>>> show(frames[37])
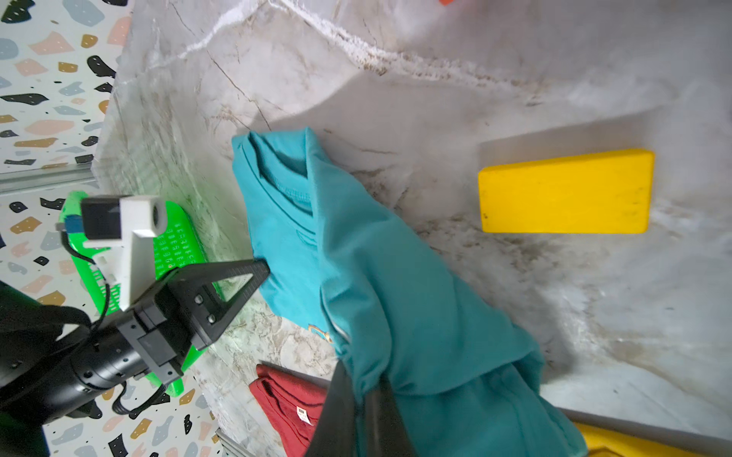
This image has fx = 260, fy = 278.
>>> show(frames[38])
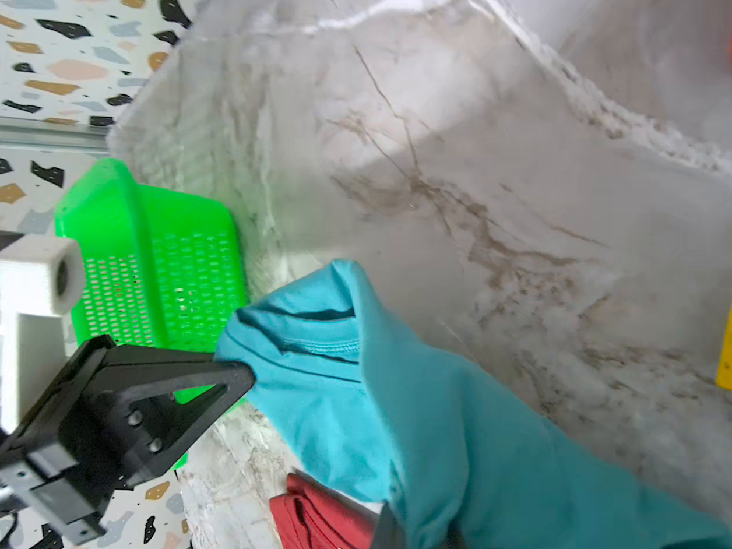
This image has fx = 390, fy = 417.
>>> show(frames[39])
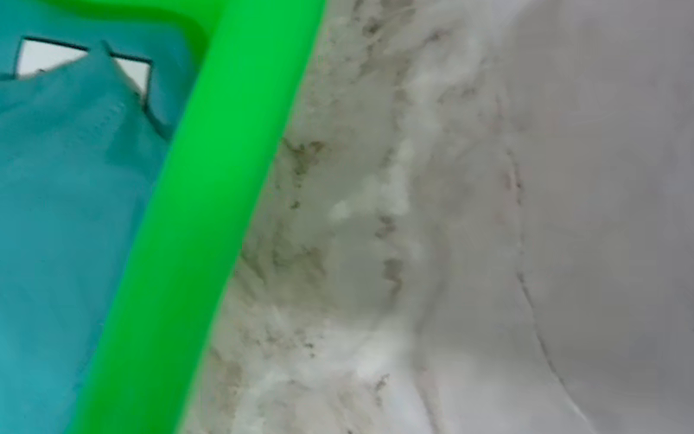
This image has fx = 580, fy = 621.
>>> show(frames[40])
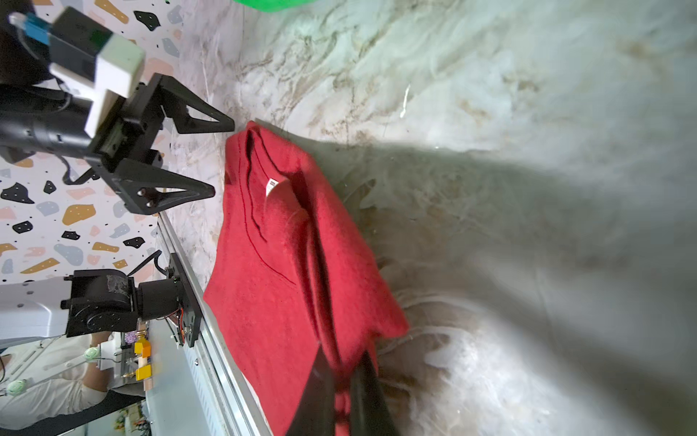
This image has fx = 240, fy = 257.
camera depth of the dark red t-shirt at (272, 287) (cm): 22.0
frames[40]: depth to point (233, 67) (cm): 32.8
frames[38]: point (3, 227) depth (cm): 67.7
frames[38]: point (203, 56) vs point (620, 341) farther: point (203, 56)
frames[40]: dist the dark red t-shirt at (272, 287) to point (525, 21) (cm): 23.0
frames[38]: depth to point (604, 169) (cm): 16.3
